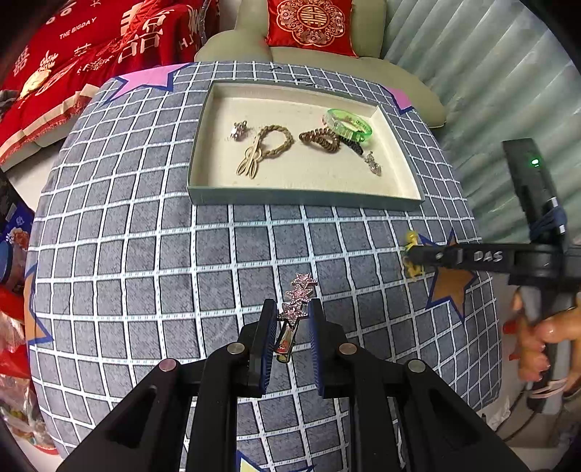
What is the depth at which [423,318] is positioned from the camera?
0.785 ft

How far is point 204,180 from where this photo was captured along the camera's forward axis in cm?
22.5

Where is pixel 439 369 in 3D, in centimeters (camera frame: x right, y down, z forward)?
(19.6, 16.3, 22.1)

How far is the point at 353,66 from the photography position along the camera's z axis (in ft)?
2.143

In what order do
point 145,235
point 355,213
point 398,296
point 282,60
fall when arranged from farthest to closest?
point 282,60 > point 355,213 > point 398,296 > point 145,235

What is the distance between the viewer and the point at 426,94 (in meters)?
0.653

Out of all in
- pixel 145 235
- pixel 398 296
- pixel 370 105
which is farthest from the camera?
pixel 370 105

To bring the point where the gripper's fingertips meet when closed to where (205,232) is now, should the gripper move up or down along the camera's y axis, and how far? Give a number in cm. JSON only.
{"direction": "up", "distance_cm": 5.0}

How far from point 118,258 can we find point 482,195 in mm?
1015

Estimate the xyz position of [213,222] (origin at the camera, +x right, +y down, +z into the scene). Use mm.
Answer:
(-81, -26, 216)

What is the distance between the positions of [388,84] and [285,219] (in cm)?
83.2

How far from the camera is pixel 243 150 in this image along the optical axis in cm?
25.2

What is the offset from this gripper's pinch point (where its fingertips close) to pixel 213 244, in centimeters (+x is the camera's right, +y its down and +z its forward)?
(-7.7, -3.9, 7.8)

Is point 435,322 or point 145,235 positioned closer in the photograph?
point 145,235

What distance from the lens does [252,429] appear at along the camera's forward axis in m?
0.158

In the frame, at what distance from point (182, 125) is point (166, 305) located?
0.775 feet

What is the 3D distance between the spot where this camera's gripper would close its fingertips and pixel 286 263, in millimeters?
93

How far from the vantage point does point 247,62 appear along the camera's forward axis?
34.5 centimetres

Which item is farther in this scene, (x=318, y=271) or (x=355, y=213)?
(x=355, y=213)

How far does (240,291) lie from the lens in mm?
201

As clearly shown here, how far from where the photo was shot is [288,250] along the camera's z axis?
0.225 meters

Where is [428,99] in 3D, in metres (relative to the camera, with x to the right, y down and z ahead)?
(0.559, -0.615, 0.646)

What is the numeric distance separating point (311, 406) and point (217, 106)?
1.311 feet

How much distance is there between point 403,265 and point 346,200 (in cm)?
10.8

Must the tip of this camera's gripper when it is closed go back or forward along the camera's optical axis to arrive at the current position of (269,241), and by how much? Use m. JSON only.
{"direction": "forward", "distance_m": 0.093}

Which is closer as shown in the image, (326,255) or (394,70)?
(326,255)

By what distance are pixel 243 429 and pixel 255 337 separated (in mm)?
159
